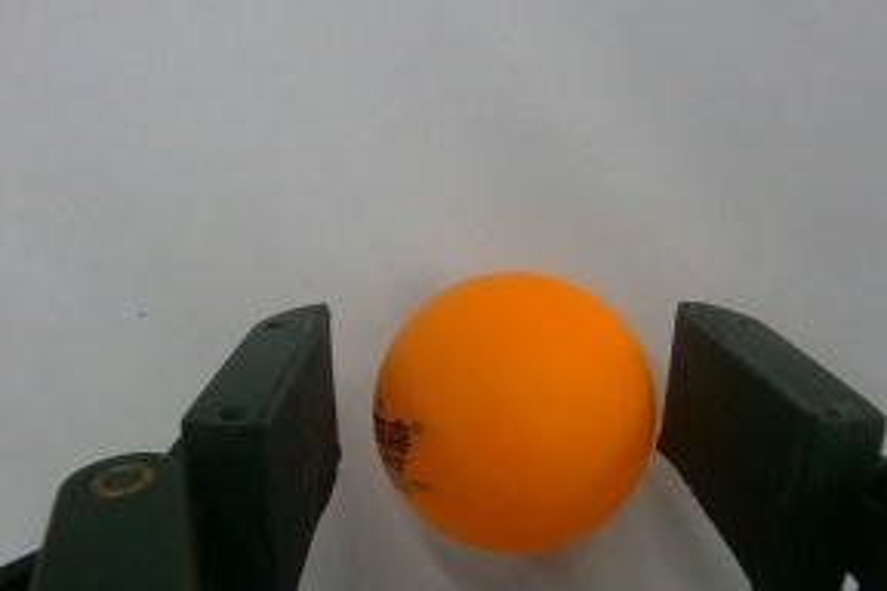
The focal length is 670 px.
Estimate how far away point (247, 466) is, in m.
0.069
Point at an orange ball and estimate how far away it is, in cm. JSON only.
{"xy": [515, 392], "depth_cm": 8.0}
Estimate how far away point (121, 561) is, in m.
0.058
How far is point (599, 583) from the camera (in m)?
0.115
